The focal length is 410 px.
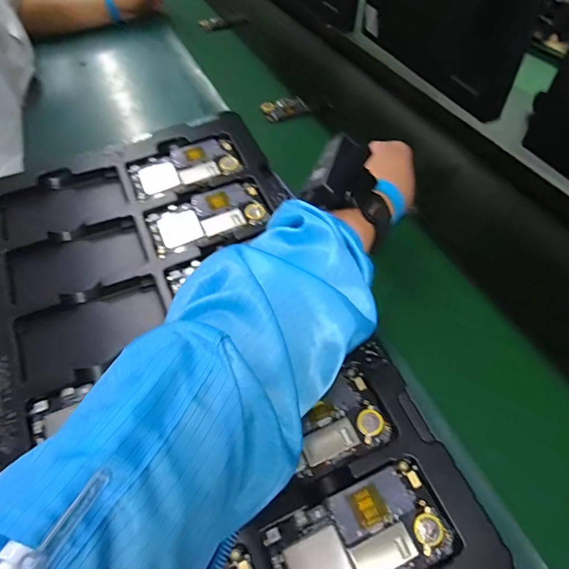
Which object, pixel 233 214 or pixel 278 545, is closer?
pixel 278 545

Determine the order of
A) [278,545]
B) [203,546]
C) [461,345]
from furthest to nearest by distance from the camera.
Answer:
[461,345], [278,545], [203,546]

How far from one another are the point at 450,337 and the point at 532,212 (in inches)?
8.50

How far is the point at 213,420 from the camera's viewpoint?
0.648ft

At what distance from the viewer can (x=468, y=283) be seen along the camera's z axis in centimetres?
63.9

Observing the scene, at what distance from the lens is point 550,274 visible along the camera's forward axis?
0.57 m

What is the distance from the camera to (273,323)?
0.23m

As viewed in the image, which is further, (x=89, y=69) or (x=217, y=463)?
(x=89, y=69)

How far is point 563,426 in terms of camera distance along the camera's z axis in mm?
501

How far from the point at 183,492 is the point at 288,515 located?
164 mm

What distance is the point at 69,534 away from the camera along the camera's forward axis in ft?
0.46

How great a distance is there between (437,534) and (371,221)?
24.0cm

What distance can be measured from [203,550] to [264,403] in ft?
0.23

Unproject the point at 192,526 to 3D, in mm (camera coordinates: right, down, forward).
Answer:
(-39, 103, 174)

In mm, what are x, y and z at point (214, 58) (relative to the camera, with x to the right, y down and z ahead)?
(-170, -549, 999)

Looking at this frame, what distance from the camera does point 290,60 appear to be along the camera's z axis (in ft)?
3.12

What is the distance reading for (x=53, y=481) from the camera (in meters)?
0.15

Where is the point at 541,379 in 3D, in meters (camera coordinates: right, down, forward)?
(0.338, 0.125, 0.542)

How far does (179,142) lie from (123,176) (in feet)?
0.27

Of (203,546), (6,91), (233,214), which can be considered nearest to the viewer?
(203,546)

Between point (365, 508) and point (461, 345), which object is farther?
point (461, 345)

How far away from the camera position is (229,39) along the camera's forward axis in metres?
1.02

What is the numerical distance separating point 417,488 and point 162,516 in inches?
8.83
